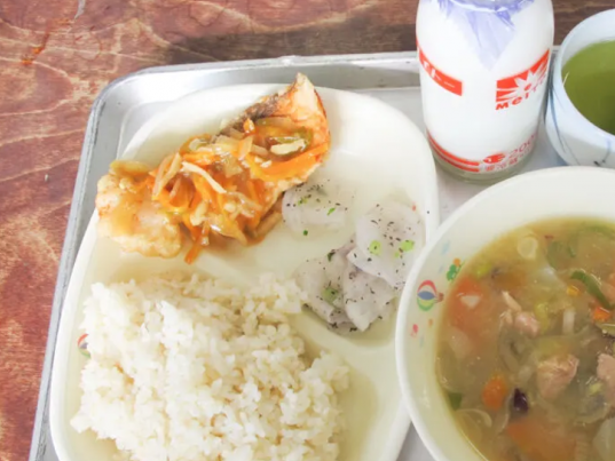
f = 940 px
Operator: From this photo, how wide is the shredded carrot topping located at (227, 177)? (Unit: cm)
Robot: 5.5 cm
